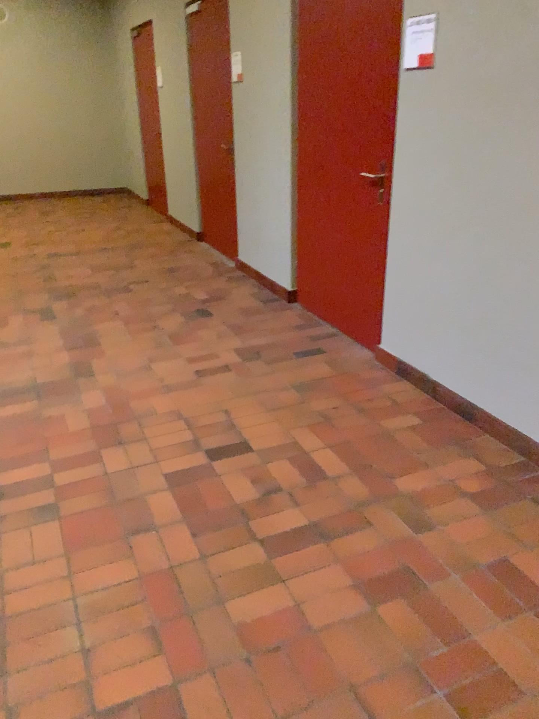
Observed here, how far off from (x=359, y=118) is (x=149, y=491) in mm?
2239

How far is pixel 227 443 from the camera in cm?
261

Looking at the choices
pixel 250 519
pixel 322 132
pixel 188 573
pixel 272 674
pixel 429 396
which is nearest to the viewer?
pixel 272 674

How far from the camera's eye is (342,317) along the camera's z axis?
12.4 feet

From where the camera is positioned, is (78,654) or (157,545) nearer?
(78,654)

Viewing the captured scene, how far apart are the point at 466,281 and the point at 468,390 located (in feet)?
1.65

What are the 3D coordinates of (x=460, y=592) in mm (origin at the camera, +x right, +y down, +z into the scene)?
(583, 731, 1811)

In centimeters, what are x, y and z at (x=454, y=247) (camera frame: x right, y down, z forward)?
(83, -47, 266)

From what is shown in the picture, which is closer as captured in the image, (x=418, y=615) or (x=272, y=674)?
(x=272, y=674)

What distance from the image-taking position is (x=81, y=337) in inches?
149

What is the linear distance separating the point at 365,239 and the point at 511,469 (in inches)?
60.7

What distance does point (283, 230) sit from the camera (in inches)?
169

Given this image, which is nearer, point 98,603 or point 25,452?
point 98,603

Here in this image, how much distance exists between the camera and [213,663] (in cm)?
160

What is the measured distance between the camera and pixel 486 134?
7.81ft

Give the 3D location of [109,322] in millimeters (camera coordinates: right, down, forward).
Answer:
(-1071, -193, 4023)

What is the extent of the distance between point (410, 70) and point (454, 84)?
0.33 m

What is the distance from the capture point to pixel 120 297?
4.52 metres

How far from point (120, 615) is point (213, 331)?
2.30 meters

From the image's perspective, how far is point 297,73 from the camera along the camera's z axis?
3.77 meters

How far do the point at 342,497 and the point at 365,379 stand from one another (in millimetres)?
1029

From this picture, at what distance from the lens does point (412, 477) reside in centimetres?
236

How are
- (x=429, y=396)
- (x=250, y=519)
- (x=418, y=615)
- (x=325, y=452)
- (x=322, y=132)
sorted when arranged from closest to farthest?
1. (x=418, y=615)
2. (x=250, y=519)
3. (x=325, y=452)
4. (x=429, y=396)
5. (x=322, y=132)
